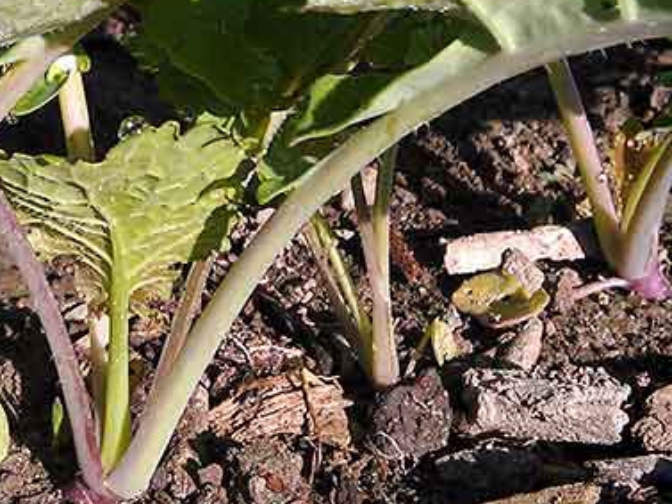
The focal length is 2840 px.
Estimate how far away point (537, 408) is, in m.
0.510
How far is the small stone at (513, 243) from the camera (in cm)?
54.6
